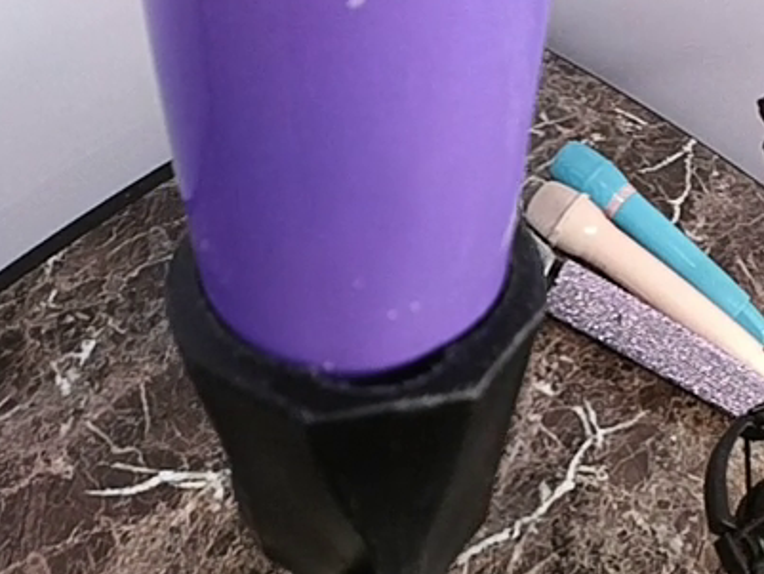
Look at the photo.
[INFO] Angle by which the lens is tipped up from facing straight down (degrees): 39
